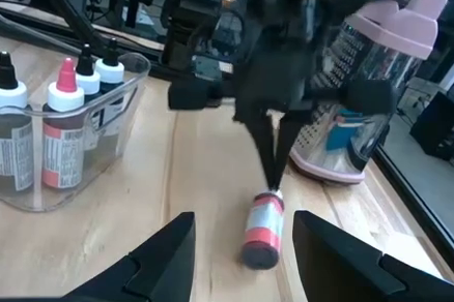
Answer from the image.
Question: Fingertips to the bottle at (x=6, y=126), what's the distance?
1. 221 millimeters 2. 427 millimeters
Answer: 1

